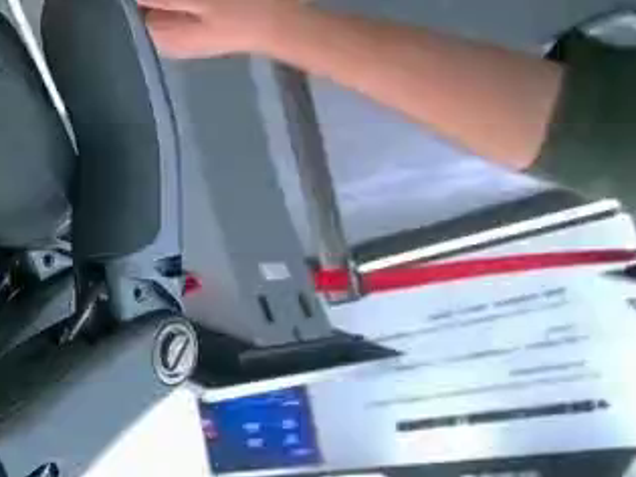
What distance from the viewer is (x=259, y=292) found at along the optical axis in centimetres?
143.6

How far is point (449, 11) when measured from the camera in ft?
8.99

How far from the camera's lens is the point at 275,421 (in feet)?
24.76

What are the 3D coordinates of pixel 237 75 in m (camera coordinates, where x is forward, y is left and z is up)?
(1.554, 0.147, 0.290)

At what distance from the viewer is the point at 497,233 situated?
258.56 inches

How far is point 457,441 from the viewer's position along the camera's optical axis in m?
6.87

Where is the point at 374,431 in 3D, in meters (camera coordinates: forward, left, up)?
(7.163, -0.394, -1.501)

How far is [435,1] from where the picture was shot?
2611 millimetres

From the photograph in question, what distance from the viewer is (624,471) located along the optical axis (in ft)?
20.41

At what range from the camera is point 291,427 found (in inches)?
294.42

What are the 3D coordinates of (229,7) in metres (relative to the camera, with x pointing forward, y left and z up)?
(0.580, 0.060, 0.155)

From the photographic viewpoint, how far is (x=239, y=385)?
1.28 meters
